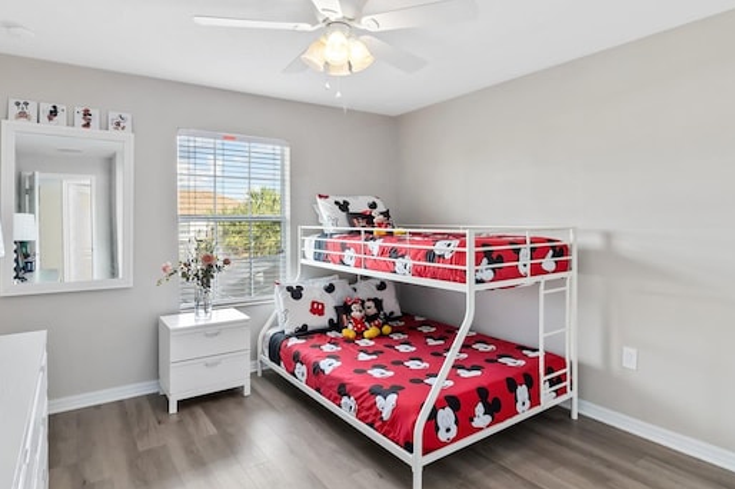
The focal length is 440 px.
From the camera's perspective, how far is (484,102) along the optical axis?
355 centimetres

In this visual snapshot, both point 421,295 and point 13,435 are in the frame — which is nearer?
point 13,435

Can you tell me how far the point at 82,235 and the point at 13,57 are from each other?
1179mm

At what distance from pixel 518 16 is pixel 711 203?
56.3 inches

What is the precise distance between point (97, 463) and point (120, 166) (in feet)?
6.28

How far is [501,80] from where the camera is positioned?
336 centimetres

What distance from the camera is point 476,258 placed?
2297mm

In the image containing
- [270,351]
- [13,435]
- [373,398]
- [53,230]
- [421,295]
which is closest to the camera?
[13,435]

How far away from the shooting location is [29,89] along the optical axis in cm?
277

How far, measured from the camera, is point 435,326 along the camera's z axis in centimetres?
372

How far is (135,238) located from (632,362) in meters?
3.43

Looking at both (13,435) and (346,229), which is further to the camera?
(346,229)

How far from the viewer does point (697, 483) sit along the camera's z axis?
7.23 ft

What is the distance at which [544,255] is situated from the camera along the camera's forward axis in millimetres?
2660

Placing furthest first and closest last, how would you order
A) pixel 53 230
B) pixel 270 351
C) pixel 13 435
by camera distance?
pixel 270 351 > pixel 53 230 > pixel 13 435

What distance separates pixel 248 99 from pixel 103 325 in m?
2.06

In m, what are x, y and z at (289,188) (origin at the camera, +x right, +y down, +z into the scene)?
(-0.69, -0.50, 3.85)

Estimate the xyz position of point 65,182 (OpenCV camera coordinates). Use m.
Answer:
(-2.04, -0.42, 2.89)

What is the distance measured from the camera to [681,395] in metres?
2.52

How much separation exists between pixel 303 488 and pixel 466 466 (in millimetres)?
866

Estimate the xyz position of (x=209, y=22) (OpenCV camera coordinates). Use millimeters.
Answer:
(-681, -956, 1867)

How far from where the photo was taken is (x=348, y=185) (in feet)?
13.8

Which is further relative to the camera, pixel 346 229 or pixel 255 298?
pixel 255 298
